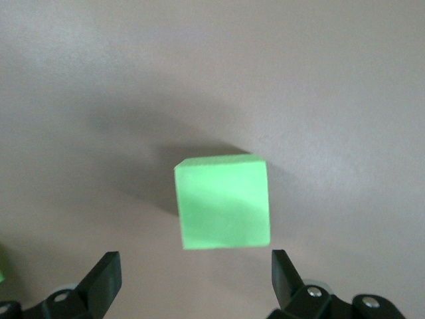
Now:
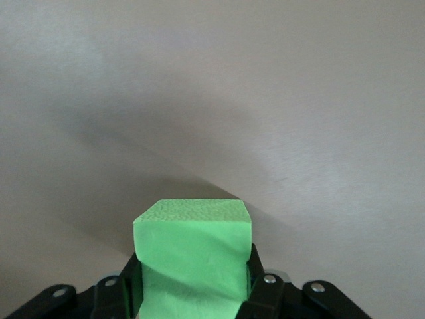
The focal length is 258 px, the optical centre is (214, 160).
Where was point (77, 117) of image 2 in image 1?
[90, 97]
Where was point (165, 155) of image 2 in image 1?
[165, 123]
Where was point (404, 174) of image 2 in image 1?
[364, 125]
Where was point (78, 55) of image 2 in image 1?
[86, 44]
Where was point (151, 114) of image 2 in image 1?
[151, 89]
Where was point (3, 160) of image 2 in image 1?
[31, 137]
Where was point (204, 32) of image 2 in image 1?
[190, 17]
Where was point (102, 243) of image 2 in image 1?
[118, 200]
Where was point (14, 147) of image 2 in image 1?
[40, 126]
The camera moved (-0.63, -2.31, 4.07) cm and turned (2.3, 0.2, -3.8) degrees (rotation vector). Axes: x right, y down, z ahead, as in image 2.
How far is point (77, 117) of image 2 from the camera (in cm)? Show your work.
Match in image 1: (90, 97)
Lens distortion: small
Without the rotation = (90, 97) rotated by (-2.3, -0.2, 3.8) degrees = (94, 100)
Shift in x = 94 - 77 = 17 px
Pixels from centre = 94 - 214 = -120 px
Depth = (focal length × move right - pixels from centre × move ahead) / shift = (258 × (-0.63) - (-120) × 4.07) / 17 = (-162.54 - (-488.4)) / 17 = 325.86 / 17 = 19.2 cm
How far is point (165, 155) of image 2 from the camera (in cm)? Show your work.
Match in image 1: (165, 123)
Lens distortion: small
Without the rotation = (165, 123) rotated by (-2.3, -0.2, 3.8) degrees = (167, 130)
Shift in y = 130 - 155 = -25 px
Pixels from centre = 130 - 160 = -30 px
Depth = (focal length × move down - pixels from centre × move ahead) / shift = (258 × (-2.31) - (-30) × 4.07) / (-25) = (-595.98 - (-122.1)) / (-25) = -473.88 / (-25) = 19.0 cm
